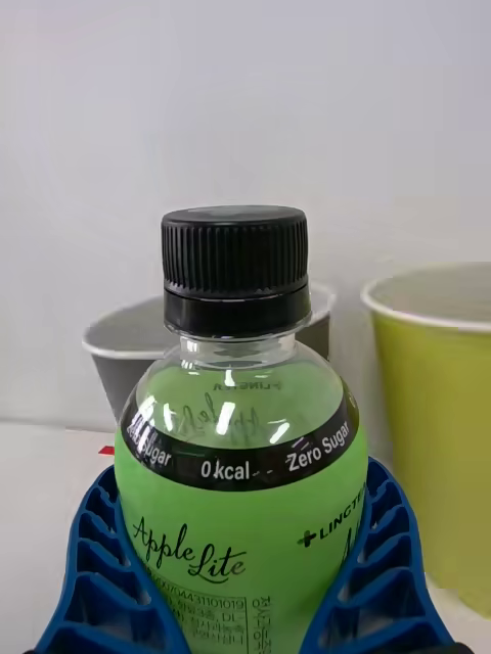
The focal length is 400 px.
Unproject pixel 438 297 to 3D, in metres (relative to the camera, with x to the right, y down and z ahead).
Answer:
(0.173, -0.027, 0.356)

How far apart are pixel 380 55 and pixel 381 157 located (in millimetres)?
80

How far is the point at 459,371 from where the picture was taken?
23.4 centimetres

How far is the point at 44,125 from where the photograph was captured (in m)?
0.443

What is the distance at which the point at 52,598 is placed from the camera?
0.341 metres

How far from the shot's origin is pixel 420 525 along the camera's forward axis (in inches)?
12.42

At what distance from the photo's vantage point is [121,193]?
448 mm

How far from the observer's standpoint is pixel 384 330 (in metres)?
0.284

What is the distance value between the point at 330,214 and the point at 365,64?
126 millimetres

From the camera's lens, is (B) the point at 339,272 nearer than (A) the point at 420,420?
No

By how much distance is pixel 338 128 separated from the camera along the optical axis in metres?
0.360

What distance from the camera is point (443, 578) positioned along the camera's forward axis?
1.007 feet

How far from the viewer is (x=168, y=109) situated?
0.398m

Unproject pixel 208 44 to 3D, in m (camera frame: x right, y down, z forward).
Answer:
(-0.033, -0.262, 0.367)

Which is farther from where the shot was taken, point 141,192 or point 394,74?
point 141,192

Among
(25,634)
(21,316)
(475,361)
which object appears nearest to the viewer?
(475,361)

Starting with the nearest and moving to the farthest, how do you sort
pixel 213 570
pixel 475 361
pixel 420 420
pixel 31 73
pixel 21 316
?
1. pixel 213 570
2. pixel 475 361
3. pixel 420 420
4. pixel 31 73
5. pixel 21 316

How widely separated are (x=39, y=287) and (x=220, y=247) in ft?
1.730

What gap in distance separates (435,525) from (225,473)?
0.934 feet

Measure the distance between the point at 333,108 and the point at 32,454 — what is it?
0.579 meters

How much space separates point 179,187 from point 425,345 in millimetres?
300

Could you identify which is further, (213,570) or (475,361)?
(475,361)

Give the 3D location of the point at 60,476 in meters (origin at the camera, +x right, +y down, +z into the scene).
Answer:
(-0.234, 0.191, 0.509)
